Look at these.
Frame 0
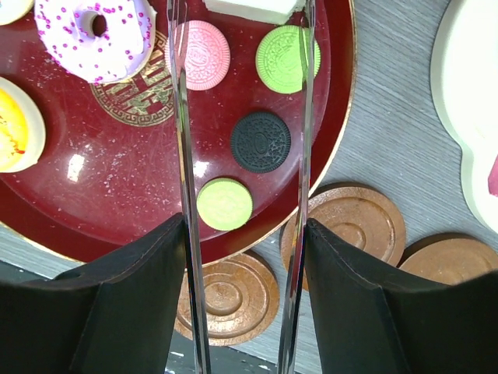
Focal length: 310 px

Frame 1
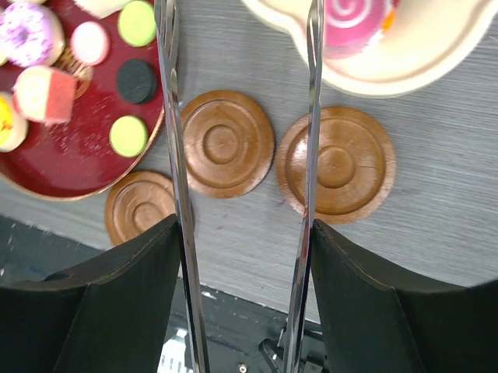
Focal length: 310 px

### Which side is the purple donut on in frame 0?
Left

